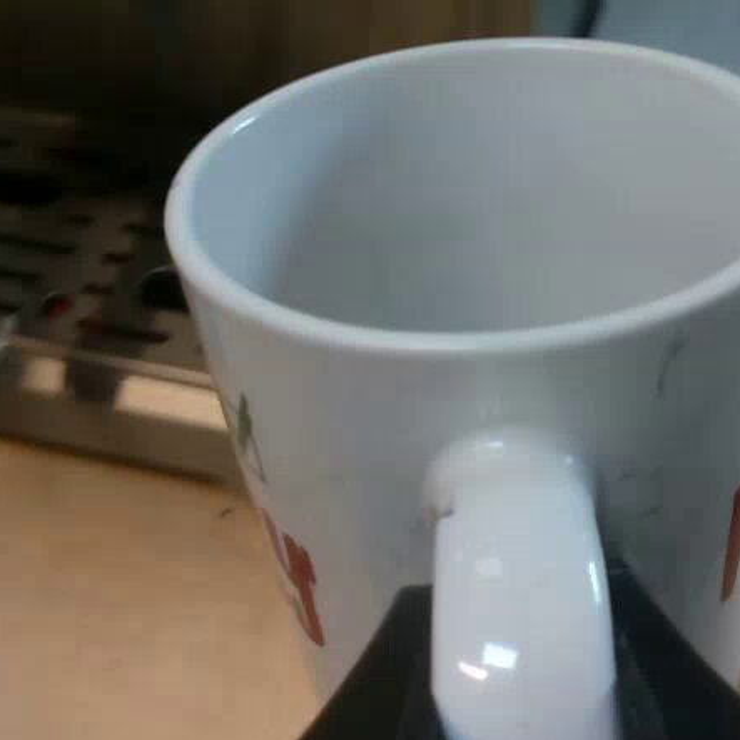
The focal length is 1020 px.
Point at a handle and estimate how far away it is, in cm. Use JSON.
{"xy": [522, 633], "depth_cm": 9.1}
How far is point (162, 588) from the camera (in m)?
0.383
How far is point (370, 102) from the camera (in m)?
0.155
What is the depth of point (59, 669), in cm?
36.7
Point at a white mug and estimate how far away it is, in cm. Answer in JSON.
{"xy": [496, 274], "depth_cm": 17.6}
